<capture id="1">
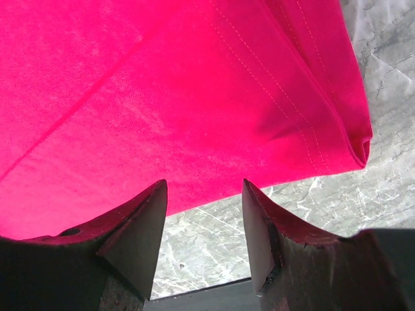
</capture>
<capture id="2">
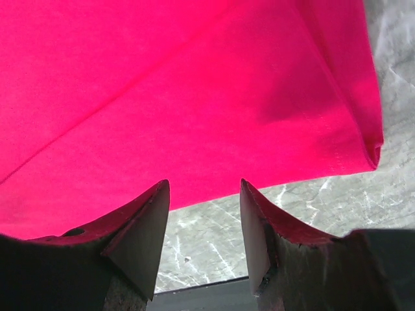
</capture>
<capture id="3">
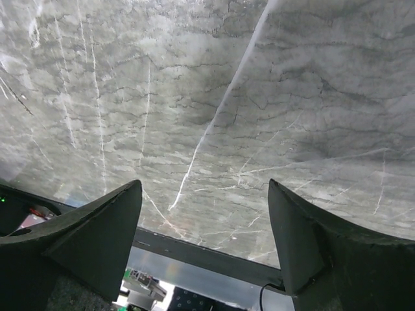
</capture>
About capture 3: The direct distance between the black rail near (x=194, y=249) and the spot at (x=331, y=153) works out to 30.4 centimeters.
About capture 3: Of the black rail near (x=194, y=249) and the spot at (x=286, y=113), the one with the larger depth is the black rail near (x=194, y=249).
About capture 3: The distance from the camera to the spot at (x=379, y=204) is 16.4 centimeters.
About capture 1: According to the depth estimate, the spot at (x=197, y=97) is 14.2 centimeters from the camera.
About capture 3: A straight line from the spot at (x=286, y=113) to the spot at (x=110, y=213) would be 9.4 centimeters long.
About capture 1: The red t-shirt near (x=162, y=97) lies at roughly 14.5 centimeters from the camera.
